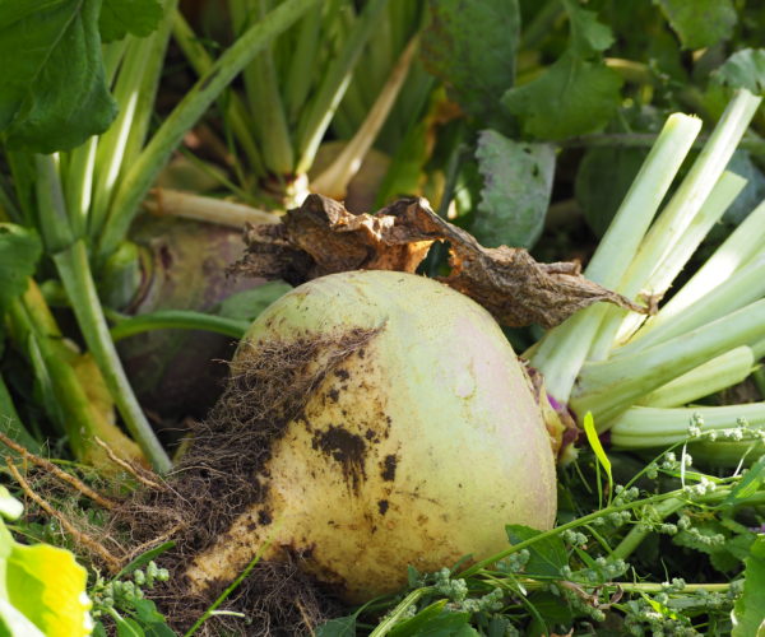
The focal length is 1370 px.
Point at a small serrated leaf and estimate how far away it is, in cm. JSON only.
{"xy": [513, 190], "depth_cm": 69.5}
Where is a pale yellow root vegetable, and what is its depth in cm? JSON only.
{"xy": [390, 440], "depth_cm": 55.4}
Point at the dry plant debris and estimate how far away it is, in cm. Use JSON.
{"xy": [406, 249], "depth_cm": 62.3}
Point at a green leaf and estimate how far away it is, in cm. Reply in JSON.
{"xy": [566, 98], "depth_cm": 71.4}
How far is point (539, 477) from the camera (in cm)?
56.9
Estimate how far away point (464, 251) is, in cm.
60.2
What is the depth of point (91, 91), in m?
0.613
